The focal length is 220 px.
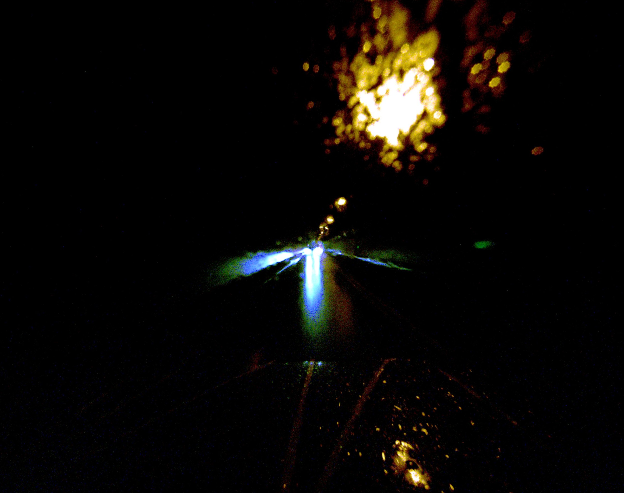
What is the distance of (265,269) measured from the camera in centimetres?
1468

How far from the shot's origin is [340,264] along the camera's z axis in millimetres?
20686

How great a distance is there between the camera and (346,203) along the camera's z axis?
1667 cm

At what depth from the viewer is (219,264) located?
8030mm

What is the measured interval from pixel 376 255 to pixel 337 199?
1103 centimetres

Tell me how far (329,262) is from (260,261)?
34.5 ft

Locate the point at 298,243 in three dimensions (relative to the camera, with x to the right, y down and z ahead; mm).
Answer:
(-3276, -1323, 49113)

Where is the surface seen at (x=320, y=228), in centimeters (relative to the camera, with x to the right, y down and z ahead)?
(122, -370, 3882)

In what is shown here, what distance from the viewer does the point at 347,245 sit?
148 feet

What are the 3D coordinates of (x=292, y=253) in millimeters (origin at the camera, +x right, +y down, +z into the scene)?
(-3184, 741, 33303)

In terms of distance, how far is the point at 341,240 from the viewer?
5507cm

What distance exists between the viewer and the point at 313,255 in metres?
40.0

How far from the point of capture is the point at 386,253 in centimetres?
2064

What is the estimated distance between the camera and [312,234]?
6629cm
